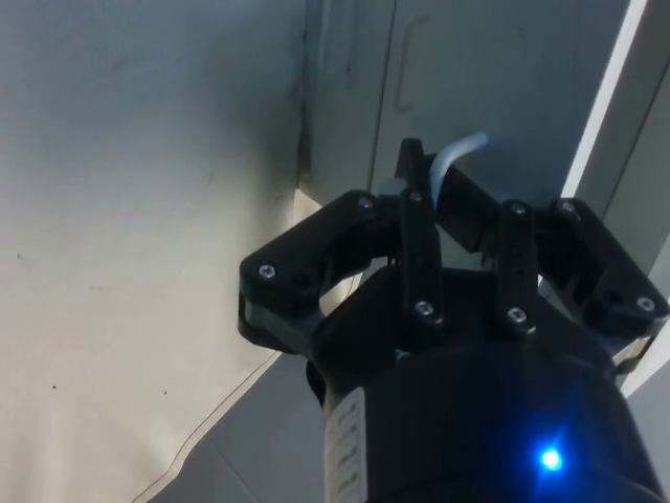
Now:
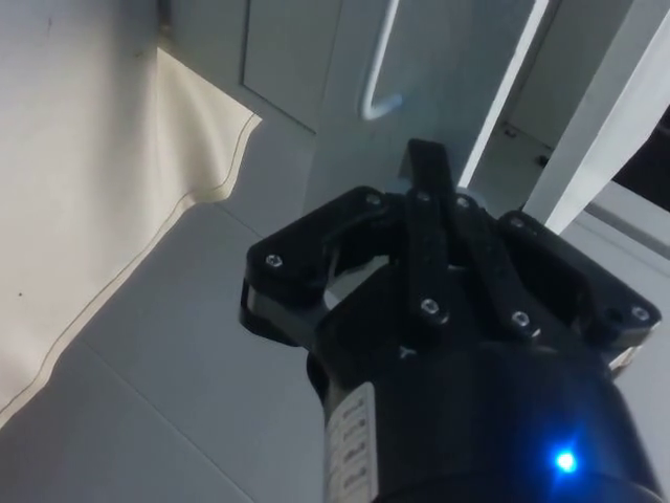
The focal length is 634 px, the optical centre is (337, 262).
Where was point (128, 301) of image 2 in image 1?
[251, 405]
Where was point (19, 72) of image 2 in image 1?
[184, 211]
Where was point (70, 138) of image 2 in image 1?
[218, 263]
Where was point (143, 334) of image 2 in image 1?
[262, 439]
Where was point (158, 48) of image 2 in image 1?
[296, 190]
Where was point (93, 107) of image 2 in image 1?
[239, 237]
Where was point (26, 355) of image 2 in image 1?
[162, 449]
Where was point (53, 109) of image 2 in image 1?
[208, 239]
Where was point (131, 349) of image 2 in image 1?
[250, 452]
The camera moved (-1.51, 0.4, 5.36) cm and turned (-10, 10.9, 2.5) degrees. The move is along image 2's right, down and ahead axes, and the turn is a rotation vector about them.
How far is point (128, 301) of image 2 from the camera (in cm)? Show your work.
Same point in image 1: (251, 405)
Lens distortion: small
Without the rotation = (251, 405) rotated by (10, -10.9, -2.5) degrees = (131, 302)
Parallax in x = 131 - 128 = 3 px, too small to triangulate
Depth by eye ≈ 139.4 cm
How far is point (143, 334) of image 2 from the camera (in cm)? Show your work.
Same point in image 1: (262, 439)
Lens distortion: small
Without the rotation = (262, 439) rotated by (10, -10.9, -2.5) degrees = (145, 334)
Parallax in x = 145 - 143 = 2 px, too small to triangulate
Depth by eye ≈ 136.1 cm
